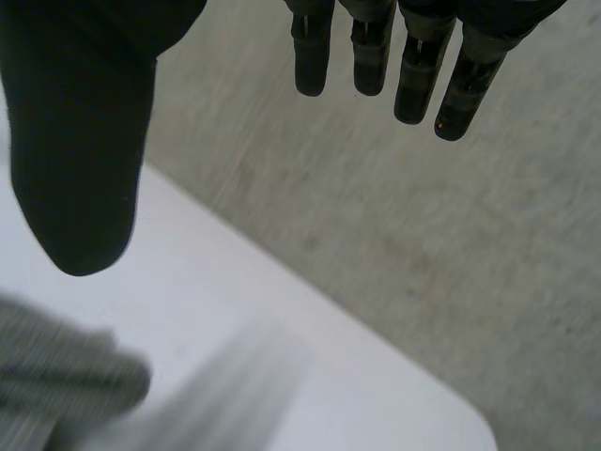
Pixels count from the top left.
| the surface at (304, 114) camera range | 26 inches |
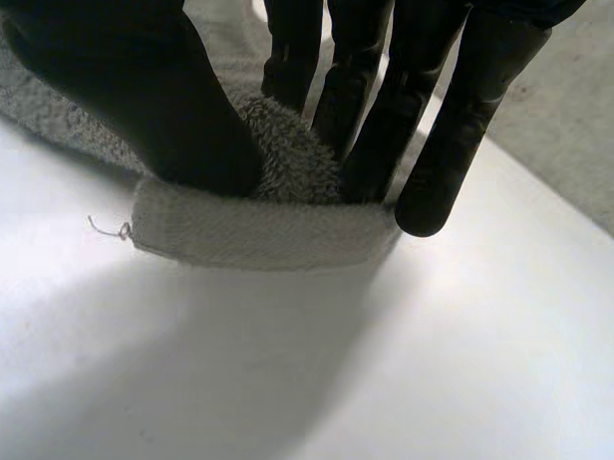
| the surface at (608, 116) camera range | 20 inches |
